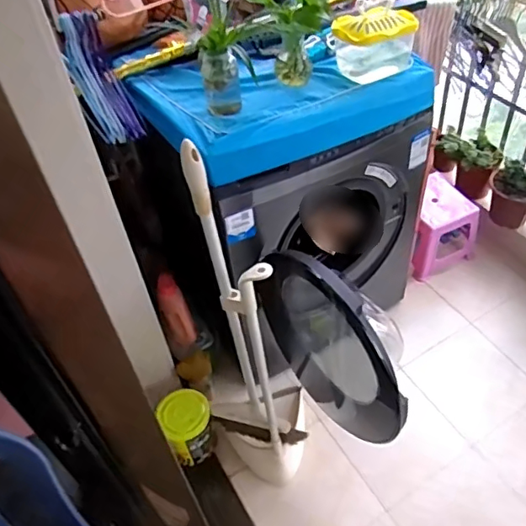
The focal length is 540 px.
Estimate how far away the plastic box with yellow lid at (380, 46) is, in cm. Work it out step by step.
Endpoints: (331, 27), (418, 27)
Real span ≈ 19.6 cm
Span in pixels = 418 - 331 = 87 px
Depth = focal length · real span / span in pixels = 540 · 19.6 / 87 = 121.7 cm
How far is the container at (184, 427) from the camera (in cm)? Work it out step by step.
Endpoints: (184, 388), (184, 465)
Real span ≈ 20.3 cm
Span in pixels = 465 - 388 = 77 px
Depth = focal length · real span / span in pixels = 540 · 20.3 / 77 = 142.4 cm
